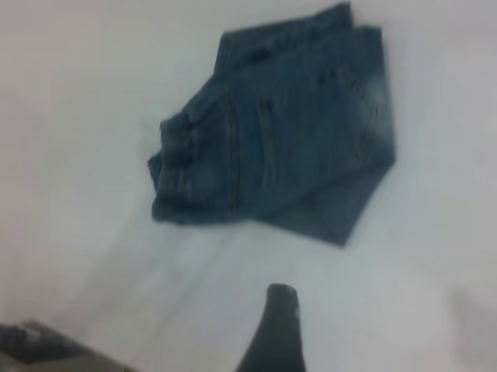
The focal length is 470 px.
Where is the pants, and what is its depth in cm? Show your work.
Position in the image: (287, 132)
Opposite edges: (186, 104), (392, 130)
Apparent size = sqrt((392 - 186)^2 + (130 - 104)^2) = 208 px
Actual size: about 26.9 cm
Depth = focal length * actual size / apparent size = 470 * 26.9 / 208 = 60.8 cm
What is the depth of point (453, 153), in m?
0.510
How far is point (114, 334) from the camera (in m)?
0.645
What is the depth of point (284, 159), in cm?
56.4
